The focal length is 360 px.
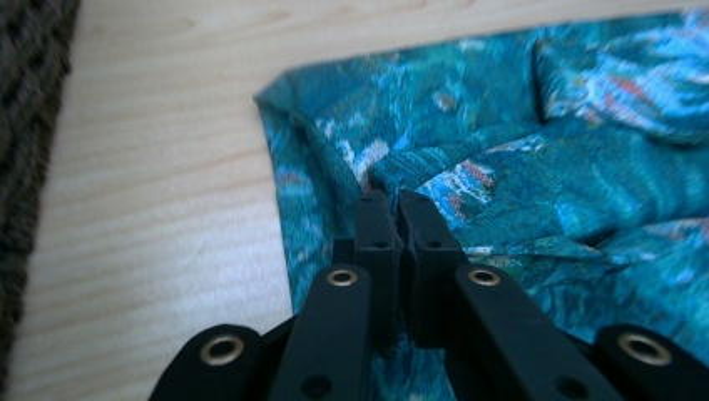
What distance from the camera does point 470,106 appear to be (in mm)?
148

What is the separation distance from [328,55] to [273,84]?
37 mm

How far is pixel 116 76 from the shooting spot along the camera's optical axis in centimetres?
15.8

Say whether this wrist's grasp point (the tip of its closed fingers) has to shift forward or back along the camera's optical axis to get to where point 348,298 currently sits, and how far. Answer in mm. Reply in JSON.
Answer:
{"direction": "back", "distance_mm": 48}

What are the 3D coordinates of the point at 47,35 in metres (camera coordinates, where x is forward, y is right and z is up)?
(0.141, -0.120, 0.065)

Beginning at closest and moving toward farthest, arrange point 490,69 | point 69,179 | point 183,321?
1. point 183,321
2. point 69,179
3. point 490,69

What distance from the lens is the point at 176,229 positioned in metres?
0.121

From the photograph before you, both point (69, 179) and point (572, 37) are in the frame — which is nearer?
point (69, 179)

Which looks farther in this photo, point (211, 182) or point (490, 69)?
point (490, 69)

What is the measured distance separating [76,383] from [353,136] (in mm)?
107

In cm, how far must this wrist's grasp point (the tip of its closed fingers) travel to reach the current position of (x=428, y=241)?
3.6

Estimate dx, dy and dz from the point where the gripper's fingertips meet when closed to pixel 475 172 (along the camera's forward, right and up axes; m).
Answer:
(0.003, 0.028, 0.015)

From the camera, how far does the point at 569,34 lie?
0.579ft

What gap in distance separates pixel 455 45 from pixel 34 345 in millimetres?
187

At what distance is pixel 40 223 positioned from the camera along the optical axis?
0.117m

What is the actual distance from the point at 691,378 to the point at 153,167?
151 mm

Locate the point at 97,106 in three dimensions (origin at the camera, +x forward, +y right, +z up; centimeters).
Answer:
(14.7, -10.5, 3.9)

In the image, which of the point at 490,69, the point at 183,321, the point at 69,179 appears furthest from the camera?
the point at 490,69

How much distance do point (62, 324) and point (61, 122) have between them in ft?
0.274

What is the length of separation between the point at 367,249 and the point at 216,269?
6.1cm

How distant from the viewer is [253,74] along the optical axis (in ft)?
0.550

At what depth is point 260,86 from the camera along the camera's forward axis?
6.43 inches

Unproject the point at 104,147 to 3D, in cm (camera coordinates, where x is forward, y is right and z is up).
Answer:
(13.6, -9.4, 2.0)

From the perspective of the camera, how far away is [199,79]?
162mm

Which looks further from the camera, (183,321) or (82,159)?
(82,159)

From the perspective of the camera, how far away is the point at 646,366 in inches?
2.05

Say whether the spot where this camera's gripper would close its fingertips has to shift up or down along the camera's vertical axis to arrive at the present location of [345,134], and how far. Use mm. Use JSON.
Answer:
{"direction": "up", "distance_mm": 30}
